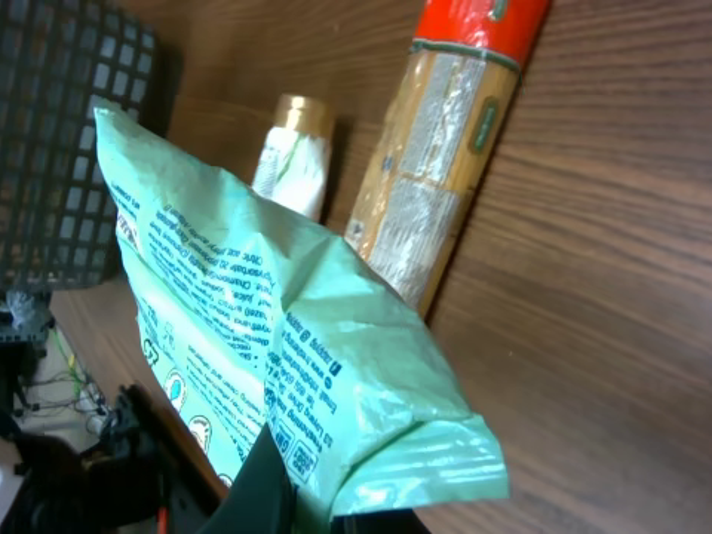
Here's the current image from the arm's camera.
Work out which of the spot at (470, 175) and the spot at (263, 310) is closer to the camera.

The spot at (263, 310).

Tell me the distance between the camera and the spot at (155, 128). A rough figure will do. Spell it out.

Six hundred seven millimetres.

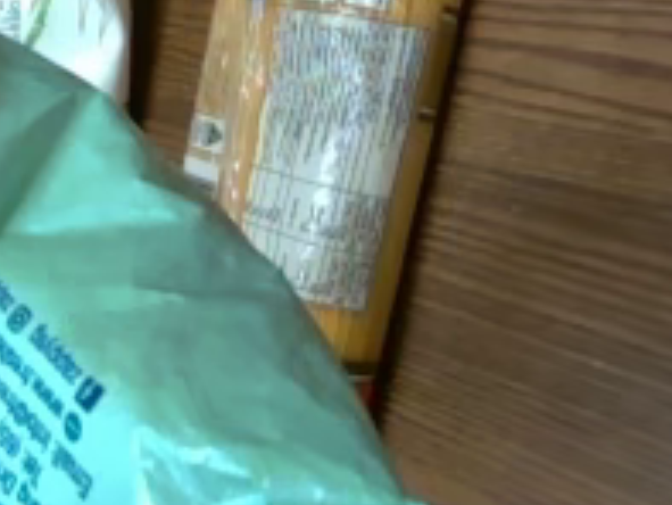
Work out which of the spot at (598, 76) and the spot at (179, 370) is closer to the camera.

The spot at (179, 370).

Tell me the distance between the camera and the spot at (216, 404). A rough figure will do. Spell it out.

Seventy millimetres.

